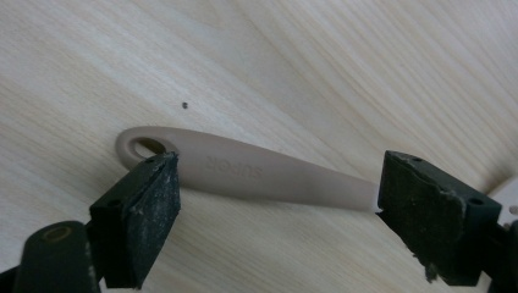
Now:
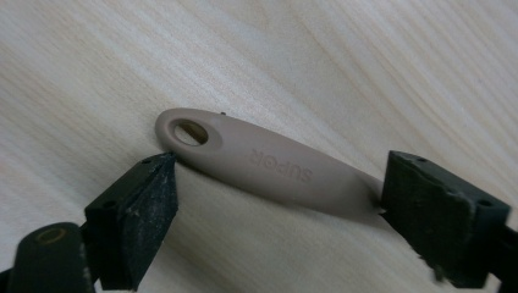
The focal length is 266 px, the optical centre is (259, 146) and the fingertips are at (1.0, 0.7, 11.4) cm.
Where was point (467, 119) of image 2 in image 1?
[394, 97]
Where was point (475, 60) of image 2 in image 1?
[397, 48]
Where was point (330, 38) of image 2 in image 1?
[275, 32]
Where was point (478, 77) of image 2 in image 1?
[400, 62]
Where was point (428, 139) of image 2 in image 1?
[364, 116]
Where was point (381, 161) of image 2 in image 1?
[327, 138]
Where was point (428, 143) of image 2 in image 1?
[364, 119]
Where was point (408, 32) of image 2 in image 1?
[341, 25]
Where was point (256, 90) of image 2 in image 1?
[213, 81]
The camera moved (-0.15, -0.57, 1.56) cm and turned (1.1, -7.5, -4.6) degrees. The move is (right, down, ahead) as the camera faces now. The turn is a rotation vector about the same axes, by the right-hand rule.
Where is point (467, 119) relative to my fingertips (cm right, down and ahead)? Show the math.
In image 1: (394, 97)
Lens distortion: small
Without the rotation = (394, 97) rotated by (-1.1, 7.5, 4.6) degrees = (444, 112)
Shift in x = 444 - 467 = -23 px
Pixels from centre = 444 - 259 = 185 px
Depth = (focal length × move right - pixels from centre × move ahead) / shift = (266 × (-0.15) - 185 × 1.56) / (-23) = (-39.9 - 288.6) / (-23) = -328.5 / (-23) = 14.3 cm
Right of the camera = (x - centre x) × depth / focal length = (467 - 259) × 14.3 / 266 = 11.2 cm
Down from the camera = (y - centre y) × depth / focal length = (119 - 146) × 14.3 / 266 = -1.5 cm
From the fingertips = (right, down, depth) - fingertips = (11.2, -1.5, 14.3) - (1.0, 0.7, 11.4) = (10.2, -2.2, 2.9) cm
If I closed now, would that point be between the fingertips? no
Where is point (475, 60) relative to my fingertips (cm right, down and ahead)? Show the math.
In image 1: (397, 48)
Lens distortion: small
Without the rotation = (397, 48) rotated by (-1.1, 7.5, 4.6) degrees = (452, 59)
Shift in x = 452 - 475 = -23 px
Pixels from centre = 452 - 259 = 193 px
Depth = (focal length × move right - pixels from centre × move ahead) / shift = (266 × (-0.15) - 193 × 1.56) / (-23) = (-39.9 - 301.08) / (-23) = -340.98 / (-23) = 14.8 cm
Right of the camera ≈ 12.2 cm
Down from the camera ≈ -4.9 cm
From the fingertips = (right, down, depth) - fingertips = (12.2, -4.9, 14.8) - (1.0, 0.7, 11.4) = (11.2, -5.6, 3.4) cm
If I closed now, would that point be between the fingertips? no
